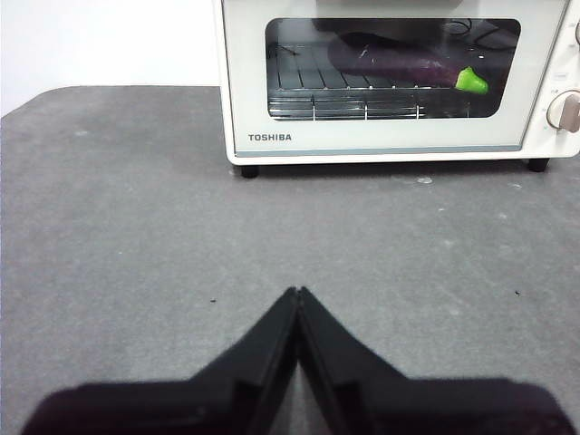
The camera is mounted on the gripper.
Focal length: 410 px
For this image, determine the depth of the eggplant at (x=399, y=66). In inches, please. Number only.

14.7

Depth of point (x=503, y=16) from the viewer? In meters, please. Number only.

0.349

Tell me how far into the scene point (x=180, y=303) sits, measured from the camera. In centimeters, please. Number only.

28.7

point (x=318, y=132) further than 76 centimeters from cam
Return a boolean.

false

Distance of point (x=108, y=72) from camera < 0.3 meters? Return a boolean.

false

